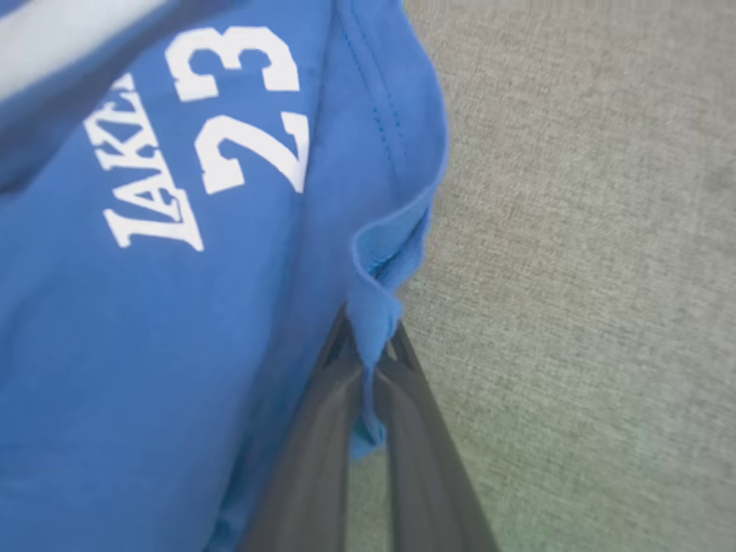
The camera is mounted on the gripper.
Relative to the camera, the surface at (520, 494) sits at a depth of ten centimetres.
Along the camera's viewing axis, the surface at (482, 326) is ten centimetres out.
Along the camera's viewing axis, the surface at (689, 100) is eleven centimetres out.
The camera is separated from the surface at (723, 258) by ten centimetres.
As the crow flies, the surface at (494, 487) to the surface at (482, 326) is four centimetres.
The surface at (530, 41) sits eleven centimetres from the camera.
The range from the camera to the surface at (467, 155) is eleven centimetres.
